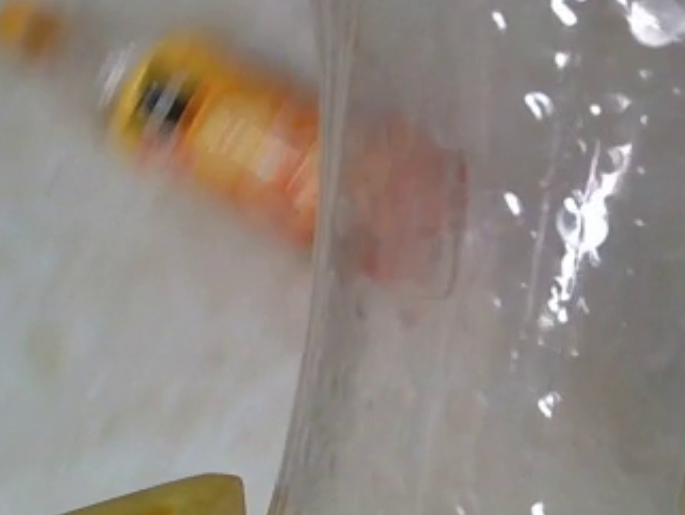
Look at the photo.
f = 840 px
Estimate the camera's range to the surface at <75, 230>. Measure in m.
=> 0.384
Which has more distance from the camera: the surface at <120, 50> or the surface at <171, 381>?
=> surface at <120, 50>
camera to the surface at <107, 137> distance pls
Measure in m.
=> 0.400
